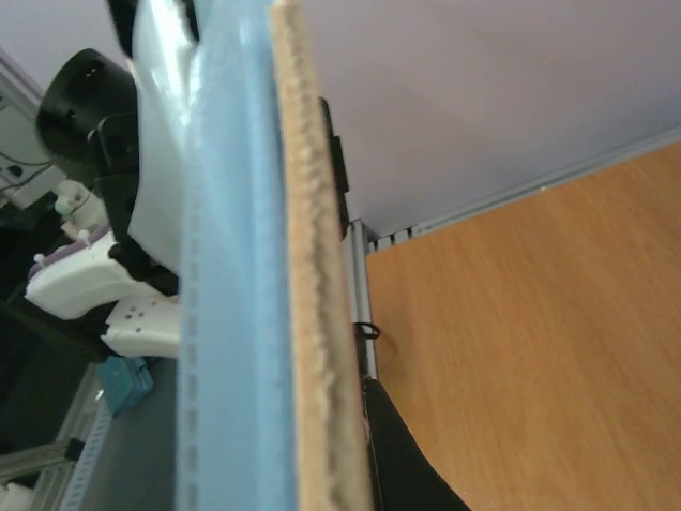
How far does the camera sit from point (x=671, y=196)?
Close to 0.49 meters.
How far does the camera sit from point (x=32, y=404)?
Close to 2.39 meters.
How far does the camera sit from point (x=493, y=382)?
Close to 0.45 meters.
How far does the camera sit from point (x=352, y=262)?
Close to 0.67 meters.
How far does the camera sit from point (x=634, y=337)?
Close to 0.42 meters.
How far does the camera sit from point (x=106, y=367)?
Close to 0.70 meters.
